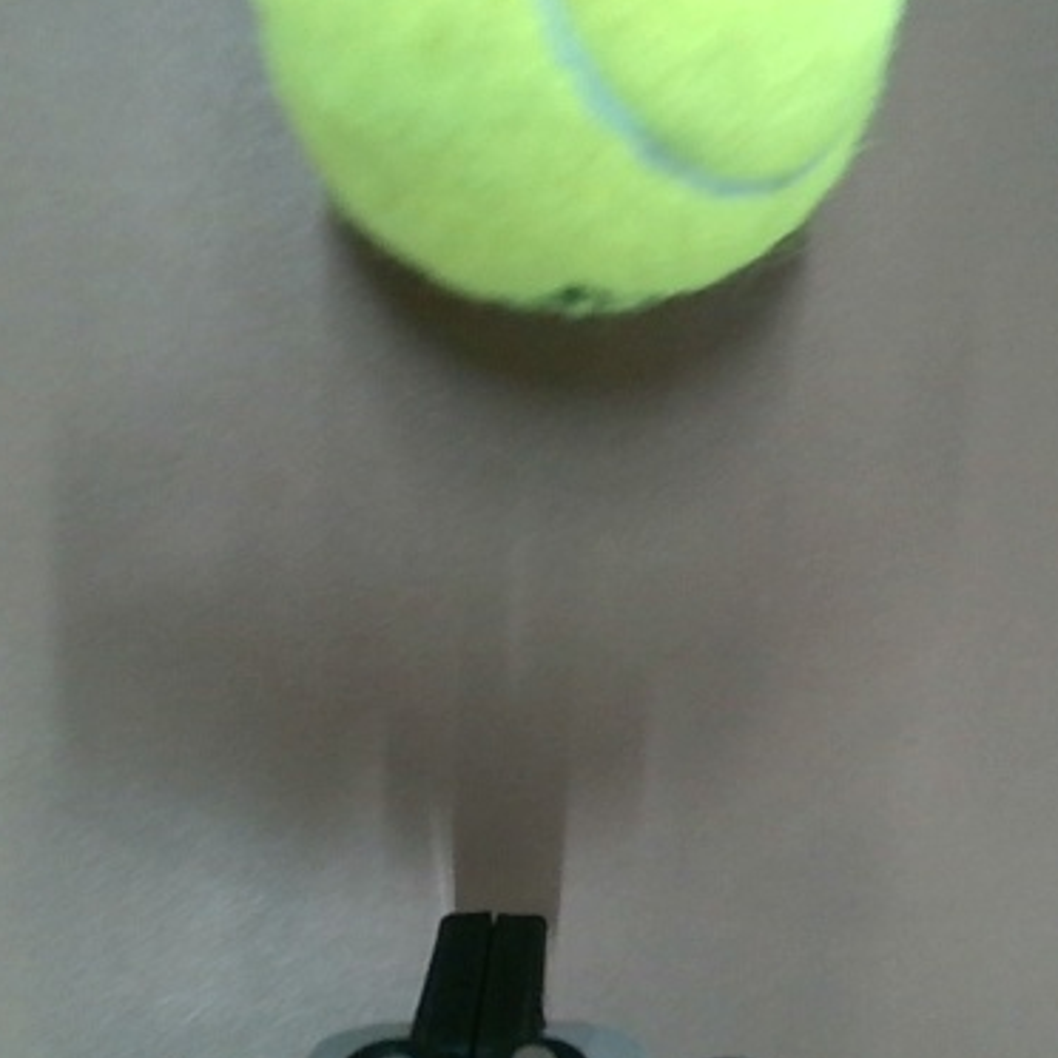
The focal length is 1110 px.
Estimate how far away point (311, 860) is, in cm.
15.9
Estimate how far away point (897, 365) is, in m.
0.163
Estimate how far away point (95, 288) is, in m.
0.145
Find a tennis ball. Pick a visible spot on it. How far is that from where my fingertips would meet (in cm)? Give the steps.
Where the fingertips would meet: pixel (494, 980), depth ≈ 16.4 cm
Tennis ball: pixel (575, 83), depth ≈ 9.7 cm
Forward = object depth − fingertip depth = 9.7 − 16.4 = -6.7 cm
Right of the fingertips ≈ 1.1 cm
Down from the fingertips ≈ -10.5 cm
Total distance = √(forward² + right² + down²) = √((-6.7)² + 1.1² + (-10.5)²) = 12.5 cm
